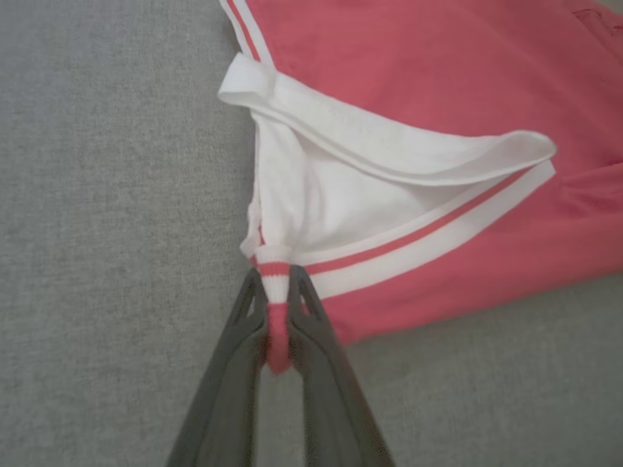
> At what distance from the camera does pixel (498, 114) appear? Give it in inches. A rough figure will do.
Looks like 7 in.
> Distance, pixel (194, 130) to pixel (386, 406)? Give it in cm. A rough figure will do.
The distance is about 15 cm.
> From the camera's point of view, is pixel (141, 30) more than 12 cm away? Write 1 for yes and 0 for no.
1
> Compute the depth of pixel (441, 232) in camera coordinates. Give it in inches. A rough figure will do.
Around 6 in.
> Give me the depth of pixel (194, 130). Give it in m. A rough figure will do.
Depth: 0.14 m.
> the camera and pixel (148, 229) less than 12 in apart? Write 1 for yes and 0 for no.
1
